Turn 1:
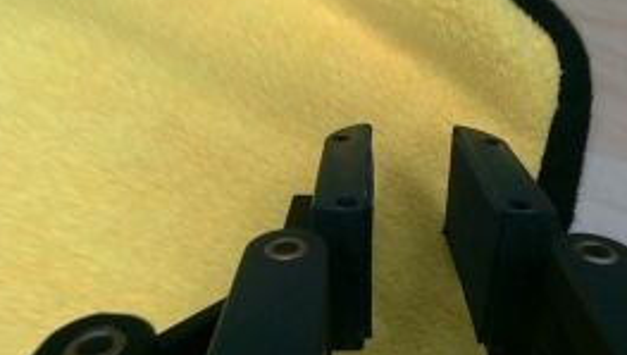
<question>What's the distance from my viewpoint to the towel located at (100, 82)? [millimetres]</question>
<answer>134</answer>
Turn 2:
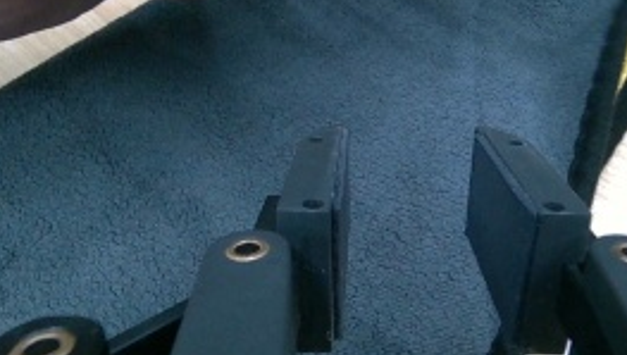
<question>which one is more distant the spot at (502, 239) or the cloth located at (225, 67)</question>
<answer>cloth located at (225, 67)</answer>
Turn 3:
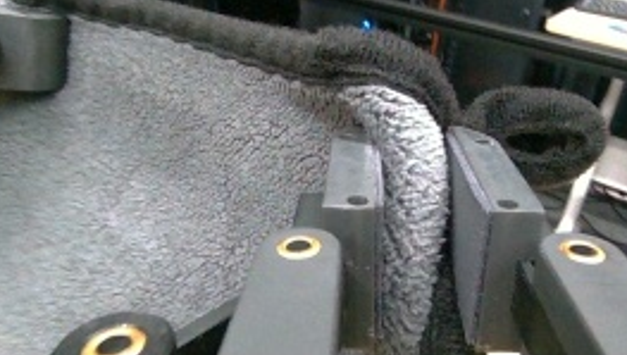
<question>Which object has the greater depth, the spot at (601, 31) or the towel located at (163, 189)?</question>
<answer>spot at (601, 31)</answer>
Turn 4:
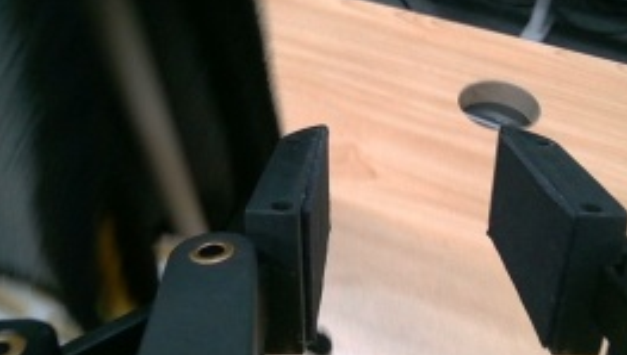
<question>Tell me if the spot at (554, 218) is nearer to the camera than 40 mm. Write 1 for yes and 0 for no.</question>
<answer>0</answer>
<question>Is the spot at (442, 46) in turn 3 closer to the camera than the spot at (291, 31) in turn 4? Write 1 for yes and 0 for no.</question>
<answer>0</answer>
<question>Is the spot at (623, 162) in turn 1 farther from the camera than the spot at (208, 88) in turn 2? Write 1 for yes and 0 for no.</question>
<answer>0</answer>
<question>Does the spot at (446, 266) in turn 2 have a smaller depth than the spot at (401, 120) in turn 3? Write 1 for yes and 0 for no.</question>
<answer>0</answer>
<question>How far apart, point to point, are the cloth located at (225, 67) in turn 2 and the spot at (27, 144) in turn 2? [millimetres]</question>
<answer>75</answer>
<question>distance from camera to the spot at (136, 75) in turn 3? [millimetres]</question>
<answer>163</answer>
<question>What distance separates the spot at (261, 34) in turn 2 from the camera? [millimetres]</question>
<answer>218</answer>
